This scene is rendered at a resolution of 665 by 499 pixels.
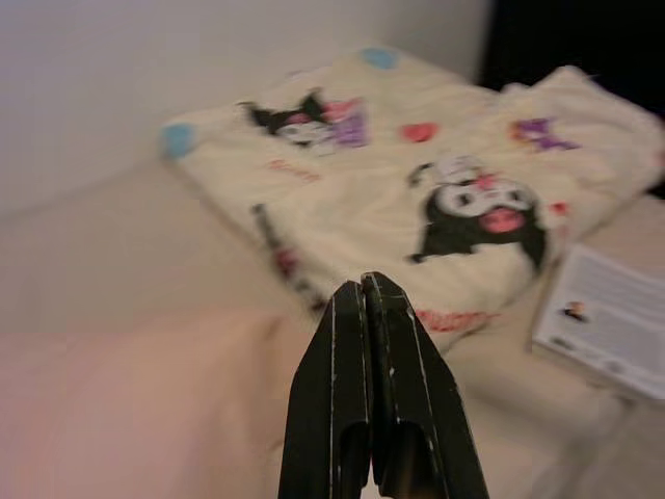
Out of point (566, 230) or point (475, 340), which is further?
point (566, 230)

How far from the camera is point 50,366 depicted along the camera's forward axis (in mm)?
322

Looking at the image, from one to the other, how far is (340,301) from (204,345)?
286mm

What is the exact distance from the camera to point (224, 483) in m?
0.312

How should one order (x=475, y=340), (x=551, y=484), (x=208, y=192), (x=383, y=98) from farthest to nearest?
(x=383, y=98) > (x=208, y=192) > (x=475, y=340) > (x=551, y=484)

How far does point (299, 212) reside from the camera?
0.542m

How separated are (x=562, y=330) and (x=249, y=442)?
391 millimetres

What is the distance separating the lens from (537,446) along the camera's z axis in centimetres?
44.0

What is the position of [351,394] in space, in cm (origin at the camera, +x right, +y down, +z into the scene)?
(0.2, 2.4, 7.2)

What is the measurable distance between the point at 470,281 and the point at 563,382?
0.157 metres

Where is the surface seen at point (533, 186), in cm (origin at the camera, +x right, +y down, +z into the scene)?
(27.5, -9.0, 60.0)

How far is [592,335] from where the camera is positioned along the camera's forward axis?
20.62 inches

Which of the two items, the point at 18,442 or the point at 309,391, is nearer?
the point at 309,391

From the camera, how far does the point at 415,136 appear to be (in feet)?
2.729

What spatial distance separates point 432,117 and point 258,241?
45.3 centimetres

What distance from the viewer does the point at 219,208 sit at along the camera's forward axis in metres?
0.742

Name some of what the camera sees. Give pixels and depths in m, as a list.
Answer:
- leaflet (609, 318): 0.543 m

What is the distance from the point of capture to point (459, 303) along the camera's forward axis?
0.495 m
